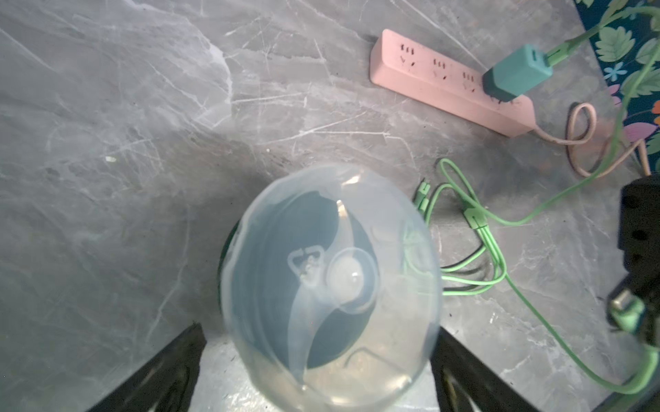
Say the depth of the pink power strip at (450, 82).
(A) 488 mm
(B) 255 mm
(C) 1783 mm
(D) 933 mm
(B) 255 mm
Say the depth of the teal adapter at (514, 75).
(A) 244 mm
(B) 134 mm
(A) 244 mm
Say the depth of the surface at (377, 157).
(A) 129 mm
(B) 38 mm
(C) 235 mm
(D) 70 mm
(C) 235 mm
Say the depth of the surface at (340, 91).
(A) 129 mm
(B) 237 mm
(C) 435 mm
(B) 237 mm
Say the depth of the surface at (543, 101).
(A) 170 mm
(B) 1793 mm
(C) 373 mm
(D) 818 mm
(C) 373 mm
